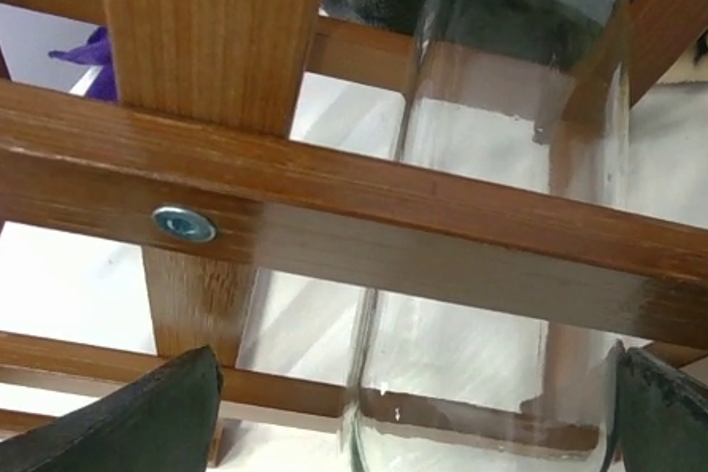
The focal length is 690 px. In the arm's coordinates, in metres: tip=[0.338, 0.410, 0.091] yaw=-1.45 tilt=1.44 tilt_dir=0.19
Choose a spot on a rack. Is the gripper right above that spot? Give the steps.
Rack: pixel (10, 153)
Going straight down, the gripper lands at: (413, 360)
Offset right in the image ~ -0.001 m
Offset up in the image ~ -0.011 m, after correcting for the viewing angle (in raw pixels, the point is above the landing spot)
Image right, in the arm's axes = (cos(yaw), sin(yaw)) = (cos(-1.45), sin(-1.45)) = (0.121, -0.993)
Image up, in the arm's axes = (-sin(yaw), cos(yaw)) = (0.993, 0.121)
Move = offset right * image right + offset up * image up = -0.001 * (0.121, -0.993) + (-0.011) * (0.993, 0.121) = (-0.011, 0.000) m
Target = tip + move = (0.338, 0.410) + (-0.011, 0.000) = (0.327, 0.410) m
Length of the move = sqrt((-0.011)**2 + 0.000**2) = 0.011 m
Lined up (within 0.02 m)? 0.011 < 0.02, so yes
